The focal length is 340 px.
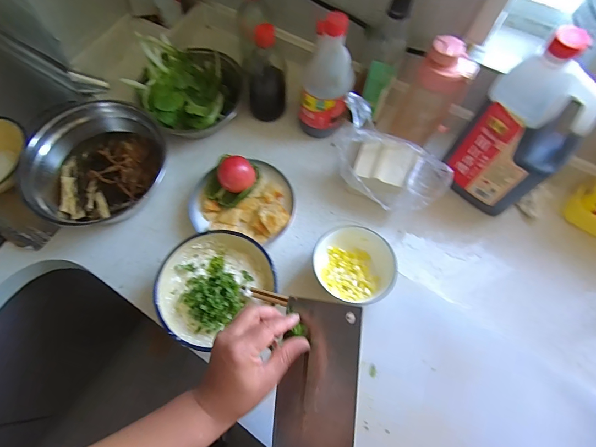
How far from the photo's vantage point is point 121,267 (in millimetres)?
556

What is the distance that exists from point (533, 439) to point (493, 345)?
125 mm

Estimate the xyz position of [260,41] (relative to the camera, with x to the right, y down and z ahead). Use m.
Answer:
(-0.066, -0.300, 0.577)

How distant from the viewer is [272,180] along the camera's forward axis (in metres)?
0.62

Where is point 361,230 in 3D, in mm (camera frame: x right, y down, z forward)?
(93, 12, 546)

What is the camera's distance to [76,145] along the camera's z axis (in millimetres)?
629

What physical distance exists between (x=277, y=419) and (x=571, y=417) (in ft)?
1.41

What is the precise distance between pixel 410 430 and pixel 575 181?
0.49m

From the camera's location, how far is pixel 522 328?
569mm

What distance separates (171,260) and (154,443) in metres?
0.27

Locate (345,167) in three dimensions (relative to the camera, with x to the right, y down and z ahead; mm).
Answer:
(72, -90, 568)

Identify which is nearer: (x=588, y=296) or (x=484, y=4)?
(x=484, y=4)

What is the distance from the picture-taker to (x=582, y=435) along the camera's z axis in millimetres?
510

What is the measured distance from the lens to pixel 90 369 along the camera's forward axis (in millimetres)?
1088

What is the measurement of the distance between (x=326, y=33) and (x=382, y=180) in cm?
23.8

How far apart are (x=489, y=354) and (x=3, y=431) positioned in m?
1.18

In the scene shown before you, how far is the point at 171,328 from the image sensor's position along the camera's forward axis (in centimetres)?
45.7

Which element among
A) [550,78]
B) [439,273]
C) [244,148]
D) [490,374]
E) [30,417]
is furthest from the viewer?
[30,417]

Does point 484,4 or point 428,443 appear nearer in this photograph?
point 428,443

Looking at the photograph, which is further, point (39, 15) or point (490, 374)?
point (39, 15)

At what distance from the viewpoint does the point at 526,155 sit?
1.803 ft

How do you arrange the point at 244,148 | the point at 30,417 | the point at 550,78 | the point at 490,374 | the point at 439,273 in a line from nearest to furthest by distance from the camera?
1. the point at 550,78
2. the point at 490,374
3. the point at 439,273
4. the point at 244,148
5. the point at 30,417

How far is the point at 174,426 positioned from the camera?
0.30 m
